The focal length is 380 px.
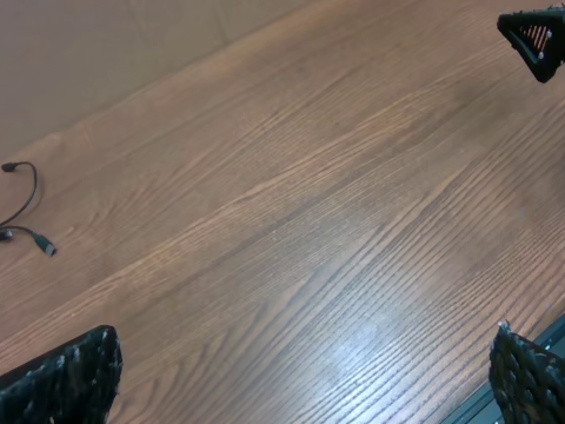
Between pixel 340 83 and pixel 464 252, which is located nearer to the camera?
pixel 464 252

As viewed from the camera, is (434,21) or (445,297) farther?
(434,21)

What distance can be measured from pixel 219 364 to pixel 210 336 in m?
0.04

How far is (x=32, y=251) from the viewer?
574mm

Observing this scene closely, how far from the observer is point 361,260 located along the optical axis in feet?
1.50

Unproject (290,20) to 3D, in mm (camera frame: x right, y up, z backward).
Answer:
(17, 406, -810)

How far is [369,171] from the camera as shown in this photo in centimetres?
53.4

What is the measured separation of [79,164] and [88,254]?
7.77 inches

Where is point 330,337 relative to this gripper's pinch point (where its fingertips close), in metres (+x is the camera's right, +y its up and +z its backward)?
(0.046, -0.103, -0.319)

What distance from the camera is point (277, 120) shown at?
0.63 metres

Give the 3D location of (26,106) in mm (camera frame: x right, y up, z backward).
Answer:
(-443, 183, -691)

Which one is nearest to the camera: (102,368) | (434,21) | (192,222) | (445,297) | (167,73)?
(102,368)

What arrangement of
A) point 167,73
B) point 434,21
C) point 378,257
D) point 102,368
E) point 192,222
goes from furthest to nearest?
point 167,73 → point 434,21 → point 192,222 → point 378,257 → point 102,368

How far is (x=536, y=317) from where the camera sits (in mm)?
380

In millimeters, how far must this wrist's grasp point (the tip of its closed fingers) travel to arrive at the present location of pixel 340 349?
334

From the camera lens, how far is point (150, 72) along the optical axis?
760mm

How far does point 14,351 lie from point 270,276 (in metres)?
0.32

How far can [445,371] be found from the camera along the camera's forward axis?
0.37 meters

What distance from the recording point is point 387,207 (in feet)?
1.62

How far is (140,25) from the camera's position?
70.0 cm

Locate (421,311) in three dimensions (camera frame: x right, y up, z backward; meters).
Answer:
(0.153, -0.109, -0.409)

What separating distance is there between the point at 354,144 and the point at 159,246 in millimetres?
314

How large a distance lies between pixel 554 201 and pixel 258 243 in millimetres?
376

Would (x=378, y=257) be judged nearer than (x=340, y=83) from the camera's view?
Yes

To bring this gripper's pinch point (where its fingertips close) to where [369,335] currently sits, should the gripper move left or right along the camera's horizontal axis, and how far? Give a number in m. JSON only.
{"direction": "right", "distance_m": 0.088}

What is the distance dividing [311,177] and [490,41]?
1.383 feet

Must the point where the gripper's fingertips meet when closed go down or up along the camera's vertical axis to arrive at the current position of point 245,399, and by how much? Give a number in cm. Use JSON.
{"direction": "down", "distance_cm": 16.0}
